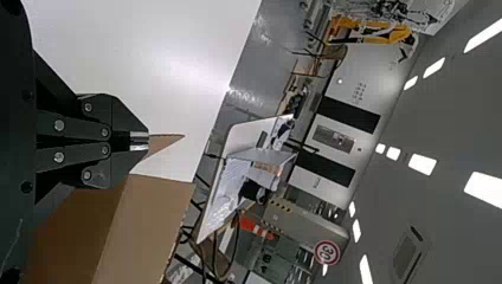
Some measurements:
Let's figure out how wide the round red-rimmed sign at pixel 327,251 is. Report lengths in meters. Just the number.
0.41
